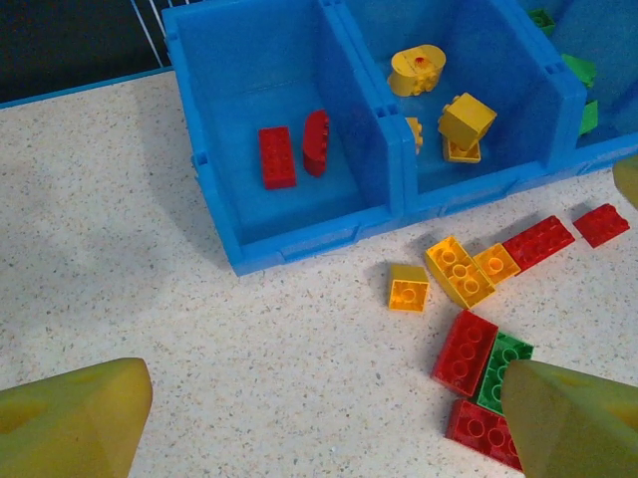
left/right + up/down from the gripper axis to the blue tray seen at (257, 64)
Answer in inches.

The gripper should go 2.9 in left and 2.0 in up.

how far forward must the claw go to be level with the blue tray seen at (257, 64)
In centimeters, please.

Something like 38.9 cm.

